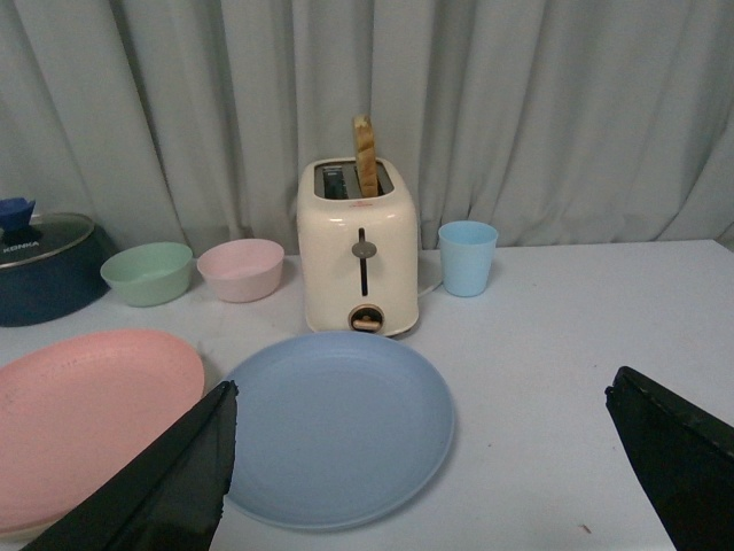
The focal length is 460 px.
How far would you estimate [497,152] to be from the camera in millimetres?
635

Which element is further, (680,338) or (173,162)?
(173,162)

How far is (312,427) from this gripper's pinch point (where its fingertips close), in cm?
35.2

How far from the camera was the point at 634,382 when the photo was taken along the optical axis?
8.8 cm

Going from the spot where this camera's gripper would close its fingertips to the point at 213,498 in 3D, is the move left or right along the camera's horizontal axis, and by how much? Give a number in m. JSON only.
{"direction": "left", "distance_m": 0.039}

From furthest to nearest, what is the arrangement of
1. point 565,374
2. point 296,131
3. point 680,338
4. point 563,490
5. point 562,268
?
point 562,268 → point 296,131 → point 680,338 → point 565,374 → point 563,490

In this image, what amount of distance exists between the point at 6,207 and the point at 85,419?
13.37 inches

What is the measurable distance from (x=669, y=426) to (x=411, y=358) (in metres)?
0.41

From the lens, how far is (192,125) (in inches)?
24.11

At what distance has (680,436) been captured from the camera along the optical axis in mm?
76

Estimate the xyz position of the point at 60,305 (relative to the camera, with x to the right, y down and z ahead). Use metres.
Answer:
(-0.406, 0.033, 0.597)

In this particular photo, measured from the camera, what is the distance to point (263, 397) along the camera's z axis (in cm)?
45.8

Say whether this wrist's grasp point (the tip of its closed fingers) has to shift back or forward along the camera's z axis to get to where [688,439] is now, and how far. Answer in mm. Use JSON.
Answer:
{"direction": "back", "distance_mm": 27}

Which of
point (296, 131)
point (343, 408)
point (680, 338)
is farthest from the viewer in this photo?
point (296, 131)

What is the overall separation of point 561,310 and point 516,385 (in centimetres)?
16.5

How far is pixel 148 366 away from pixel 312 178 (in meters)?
0.29

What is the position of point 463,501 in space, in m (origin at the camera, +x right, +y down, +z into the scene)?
(0.077, 0.176, 0.363)

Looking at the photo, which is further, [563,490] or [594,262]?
[594,262]

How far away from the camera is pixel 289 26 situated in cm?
54.8

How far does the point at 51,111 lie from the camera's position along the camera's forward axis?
597mm

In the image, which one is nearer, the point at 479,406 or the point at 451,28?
the point at 479,406

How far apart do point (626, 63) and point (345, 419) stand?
56.3cm

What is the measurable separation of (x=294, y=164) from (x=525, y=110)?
1.065 ft

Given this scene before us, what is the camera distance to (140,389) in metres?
0.47

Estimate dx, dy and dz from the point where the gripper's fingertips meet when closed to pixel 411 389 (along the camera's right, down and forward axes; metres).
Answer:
(0.036, 0.087, 0.362)

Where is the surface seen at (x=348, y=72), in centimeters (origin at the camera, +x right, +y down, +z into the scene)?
(-2.5, -26.5, 57.9)

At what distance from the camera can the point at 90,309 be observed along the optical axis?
0.62 meters
